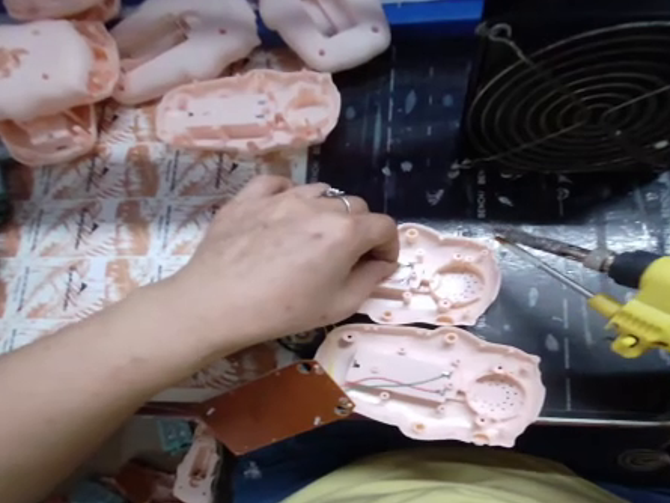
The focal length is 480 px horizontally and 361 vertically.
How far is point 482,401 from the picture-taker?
9.18 inches

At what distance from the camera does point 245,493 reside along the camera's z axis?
0.40 m

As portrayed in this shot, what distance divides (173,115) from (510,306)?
26.4 cm

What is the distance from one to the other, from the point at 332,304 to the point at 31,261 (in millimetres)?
229

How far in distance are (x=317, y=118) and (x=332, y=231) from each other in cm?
15.4

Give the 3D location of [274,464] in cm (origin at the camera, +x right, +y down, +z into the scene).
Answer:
(-5.4, 24.8, 38.8)

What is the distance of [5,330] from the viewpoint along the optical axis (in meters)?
0.30

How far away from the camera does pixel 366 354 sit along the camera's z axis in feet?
0.82

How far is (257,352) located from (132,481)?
54.5 cm

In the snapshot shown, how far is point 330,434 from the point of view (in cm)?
37.9

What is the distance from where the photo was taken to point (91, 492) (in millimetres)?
619

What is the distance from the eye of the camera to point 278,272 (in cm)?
18.6

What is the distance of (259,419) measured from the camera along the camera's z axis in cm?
24.5

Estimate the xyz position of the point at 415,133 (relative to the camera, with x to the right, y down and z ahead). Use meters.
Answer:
(0.051, -0.093, 0.318)

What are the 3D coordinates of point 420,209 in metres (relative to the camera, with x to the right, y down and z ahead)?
(0.052, -0.031, 0.293)

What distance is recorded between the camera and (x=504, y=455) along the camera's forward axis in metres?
0.32
